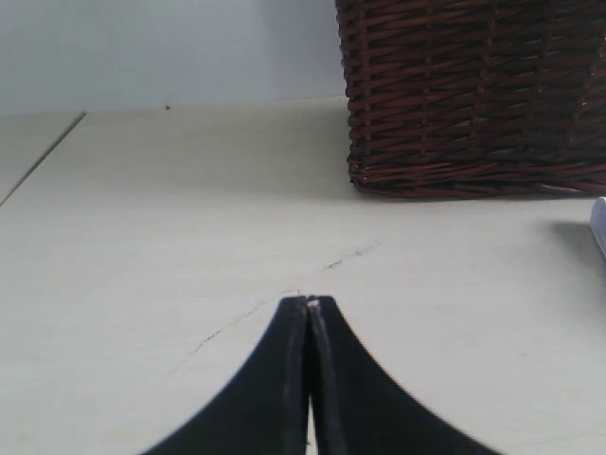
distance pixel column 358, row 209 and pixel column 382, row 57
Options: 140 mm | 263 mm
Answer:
140 mm
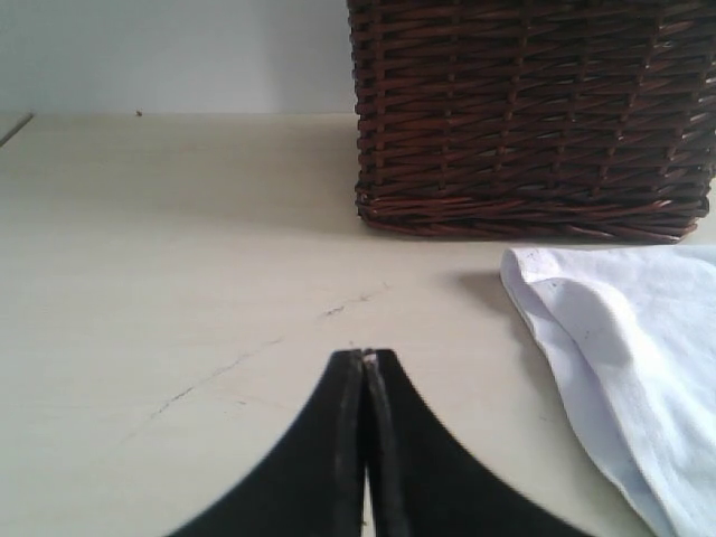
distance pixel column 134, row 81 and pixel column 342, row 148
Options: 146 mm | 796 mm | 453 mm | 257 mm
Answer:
257 mm
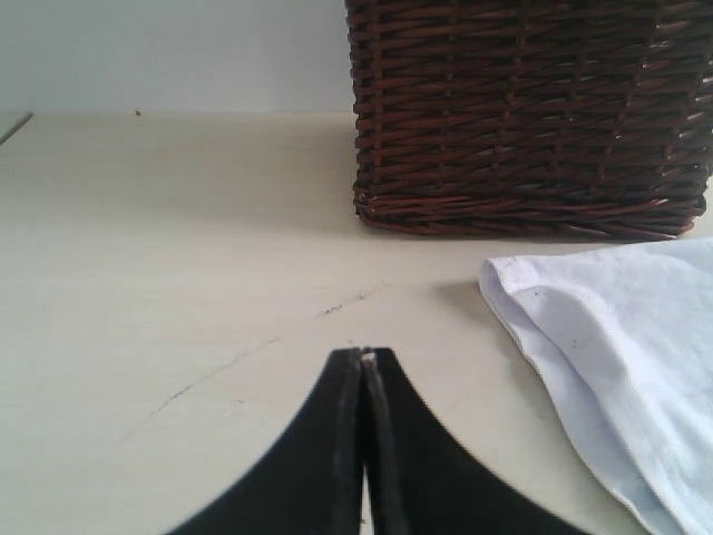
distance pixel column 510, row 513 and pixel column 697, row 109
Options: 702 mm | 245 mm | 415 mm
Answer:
415 mm
